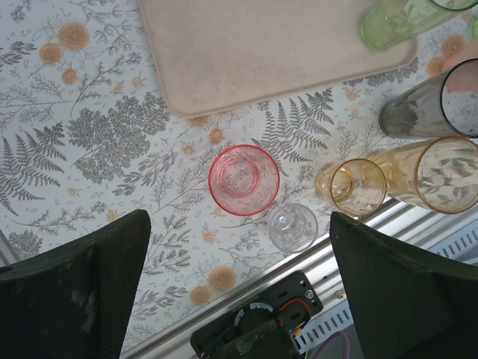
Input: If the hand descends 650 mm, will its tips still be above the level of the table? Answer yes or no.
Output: No
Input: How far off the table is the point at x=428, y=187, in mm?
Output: 99 mm
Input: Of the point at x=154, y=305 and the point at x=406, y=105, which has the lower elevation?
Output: The point at x=154, y=305
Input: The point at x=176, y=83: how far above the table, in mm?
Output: 0 mm
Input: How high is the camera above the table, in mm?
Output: 430 mm
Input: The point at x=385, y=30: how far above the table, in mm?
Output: 59 mm
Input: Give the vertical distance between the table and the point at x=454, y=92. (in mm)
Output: 102 mm
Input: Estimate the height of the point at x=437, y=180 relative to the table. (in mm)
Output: 99 mm
